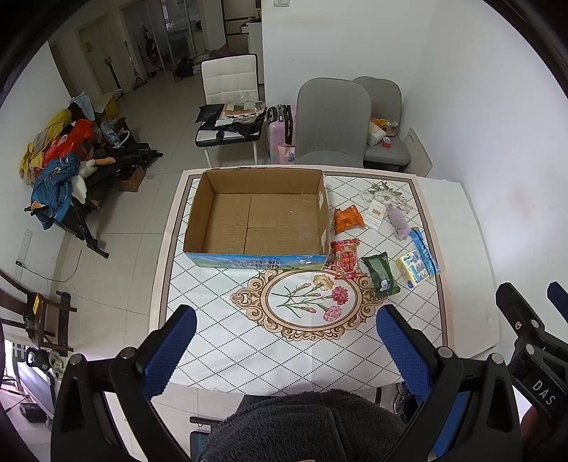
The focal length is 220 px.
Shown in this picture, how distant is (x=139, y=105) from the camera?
2344 millimetres

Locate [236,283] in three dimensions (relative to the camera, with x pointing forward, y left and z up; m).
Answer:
(0.547, 0.128, -0.107)

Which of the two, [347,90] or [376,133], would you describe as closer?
[347,90]

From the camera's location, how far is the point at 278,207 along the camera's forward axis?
0.636 meters

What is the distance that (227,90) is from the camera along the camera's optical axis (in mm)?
1245

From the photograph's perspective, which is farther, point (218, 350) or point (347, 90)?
point (347, 90)

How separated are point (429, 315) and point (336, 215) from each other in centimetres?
41.0

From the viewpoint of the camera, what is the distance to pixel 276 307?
20.58 inches

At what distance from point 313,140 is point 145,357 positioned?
3.877ft

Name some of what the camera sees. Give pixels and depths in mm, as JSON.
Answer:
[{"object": "white chair", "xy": [230, 78], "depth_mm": 1175}, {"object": "pink suitcase", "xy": [280, 132], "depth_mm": 1216}, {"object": "red packet", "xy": [346, 258], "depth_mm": 551}, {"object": "orange packet", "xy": [348, 219], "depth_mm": 583}, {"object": "patterned tablecloth", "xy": [305, 331], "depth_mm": 498}, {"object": "green packet", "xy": [381, 274], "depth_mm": 517}]

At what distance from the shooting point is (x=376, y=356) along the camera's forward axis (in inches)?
18.35

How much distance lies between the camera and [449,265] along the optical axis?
0.568 meters

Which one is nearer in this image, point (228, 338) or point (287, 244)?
point (228, 338)

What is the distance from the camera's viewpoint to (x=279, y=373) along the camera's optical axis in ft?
1.484

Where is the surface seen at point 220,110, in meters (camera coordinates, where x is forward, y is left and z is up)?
(1.292, 0.465, 0.931)

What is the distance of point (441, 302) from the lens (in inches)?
20.38

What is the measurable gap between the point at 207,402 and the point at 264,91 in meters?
2.104

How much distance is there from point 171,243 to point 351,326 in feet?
1.837
